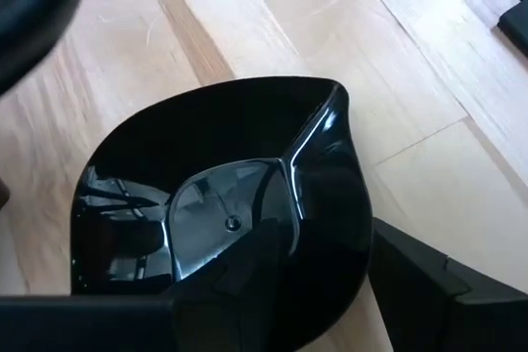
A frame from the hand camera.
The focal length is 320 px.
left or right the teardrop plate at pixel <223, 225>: Left.
